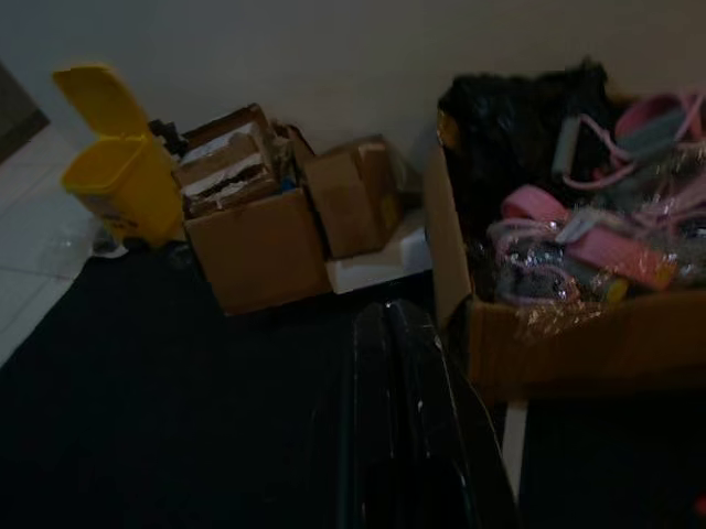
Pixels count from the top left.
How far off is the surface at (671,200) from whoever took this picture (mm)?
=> Approx. 624 millimeters.
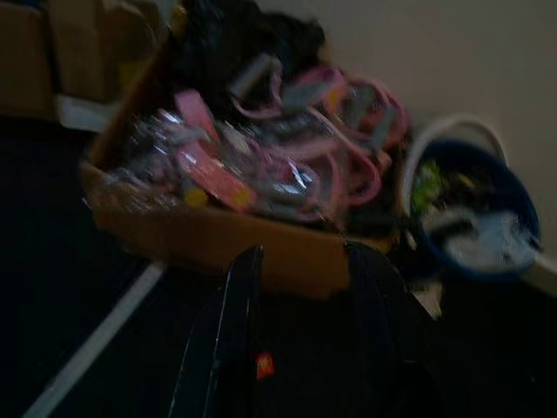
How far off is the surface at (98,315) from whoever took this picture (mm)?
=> Approx. 725 millimeters.
